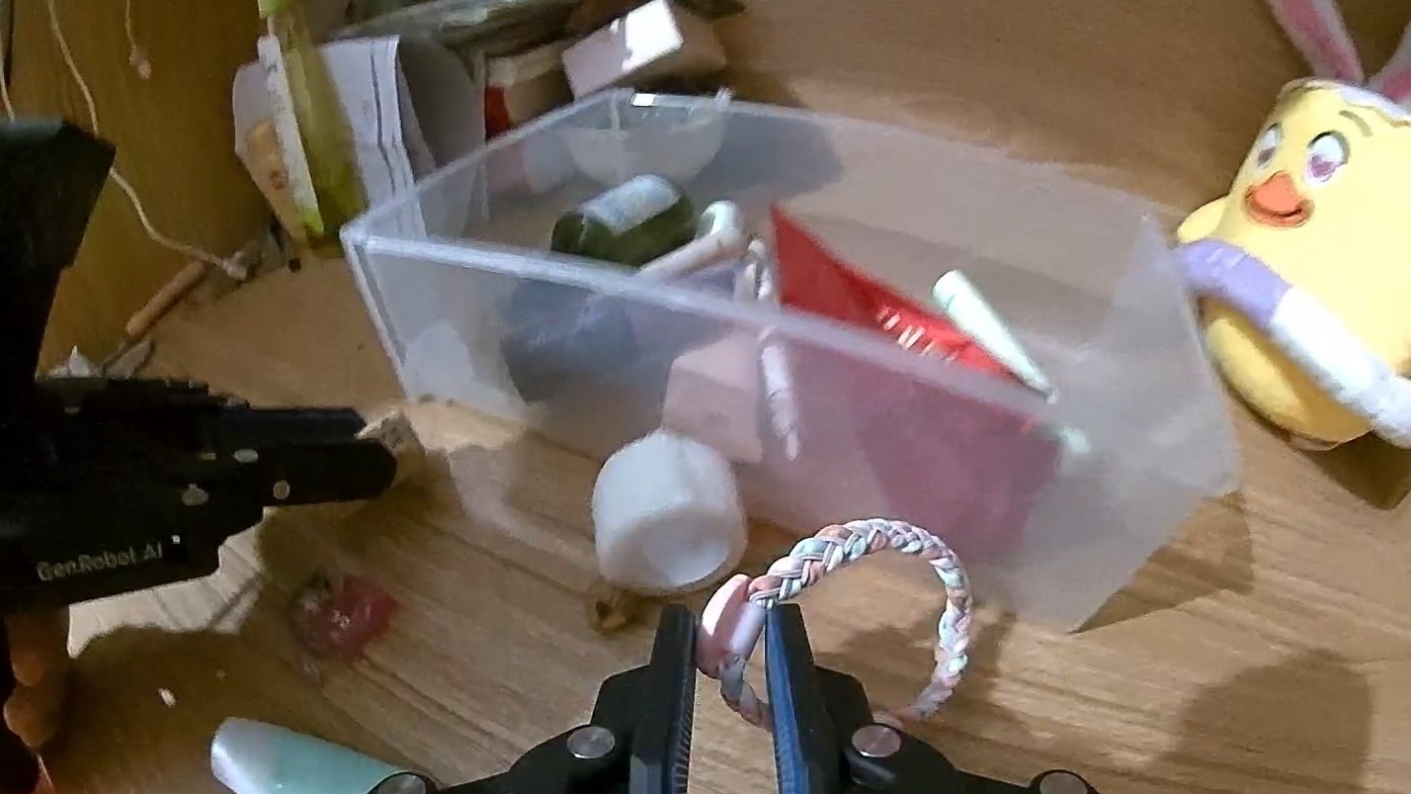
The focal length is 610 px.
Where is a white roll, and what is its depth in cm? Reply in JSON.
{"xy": [663, 512], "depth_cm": 13.9}
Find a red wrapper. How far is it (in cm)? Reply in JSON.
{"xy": [344, 615], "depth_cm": 15.8}
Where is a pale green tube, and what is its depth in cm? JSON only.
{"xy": [290, 772], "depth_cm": 11.3}
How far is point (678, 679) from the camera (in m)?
0.095
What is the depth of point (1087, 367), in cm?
23.2
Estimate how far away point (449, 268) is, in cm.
15.6
